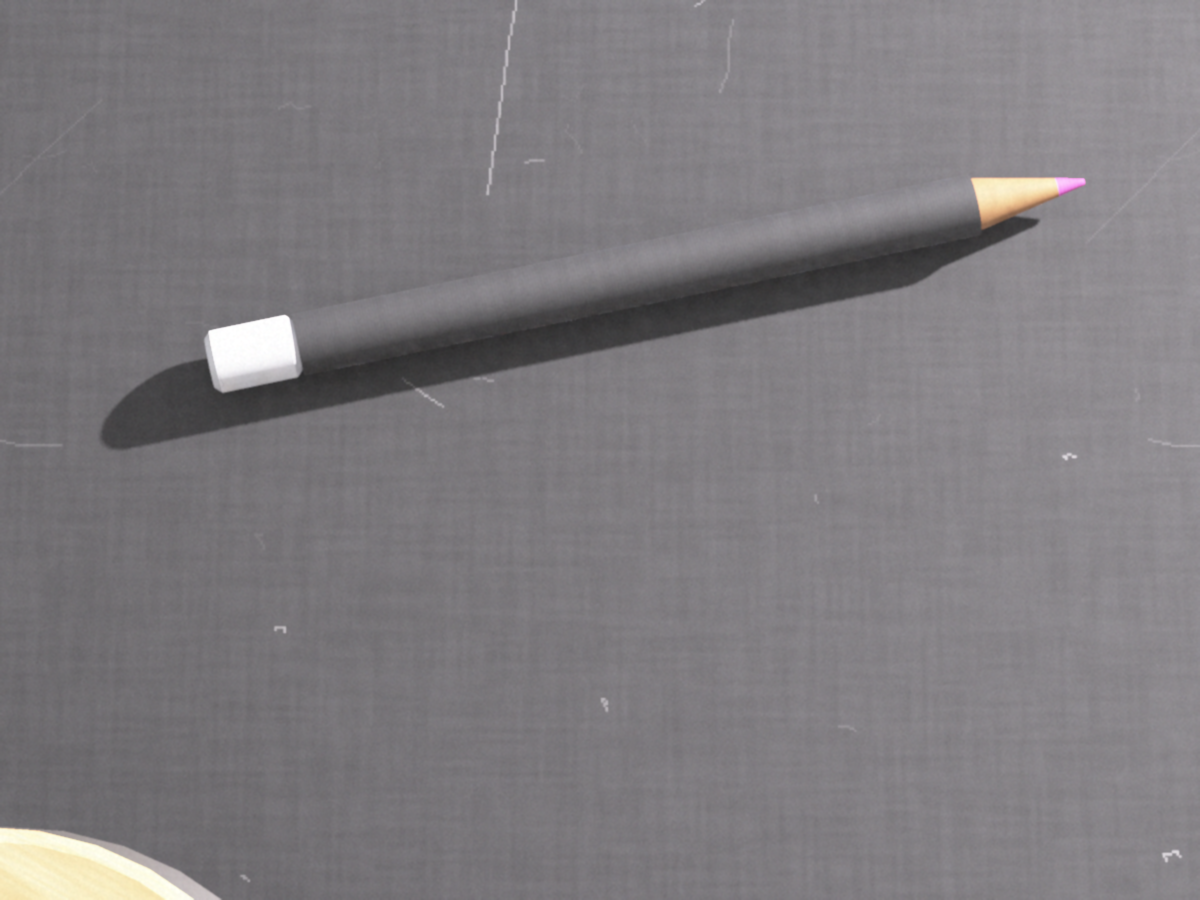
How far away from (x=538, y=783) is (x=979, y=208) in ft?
0.363

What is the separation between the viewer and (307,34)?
662 mm

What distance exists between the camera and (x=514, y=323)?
642 millimetres

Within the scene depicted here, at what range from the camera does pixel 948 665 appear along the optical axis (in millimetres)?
634

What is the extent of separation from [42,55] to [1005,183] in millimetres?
151

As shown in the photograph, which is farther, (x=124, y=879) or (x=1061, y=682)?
(x=1061, y=682)

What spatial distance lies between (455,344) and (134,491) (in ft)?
0.177

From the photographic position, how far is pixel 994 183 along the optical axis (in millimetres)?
647

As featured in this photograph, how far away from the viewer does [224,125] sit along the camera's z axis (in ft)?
2.159

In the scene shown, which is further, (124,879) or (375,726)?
(375,726)

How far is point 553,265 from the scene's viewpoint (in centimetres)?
64.2

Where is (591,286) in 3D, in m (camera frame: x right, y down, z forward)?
(-0.001, -0.025, 0.641)

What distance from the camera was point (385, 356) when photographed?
64.2 cm

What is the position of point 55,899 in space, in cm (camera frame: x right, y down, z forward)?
(-6.5, 5.4, 50.4)

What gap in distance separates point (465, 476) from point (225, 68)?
7.6cm

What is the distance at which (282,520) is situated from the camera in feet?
2.101

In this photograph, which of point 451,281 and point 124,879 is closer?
point 124,879

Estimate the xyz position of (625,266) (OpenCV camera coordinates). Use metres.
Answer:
(0.004, -0.028, 0.641)

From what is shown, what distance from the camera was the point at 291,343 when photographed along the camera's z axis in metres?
0.638

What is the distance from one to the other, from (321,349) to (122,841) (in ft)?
0.261
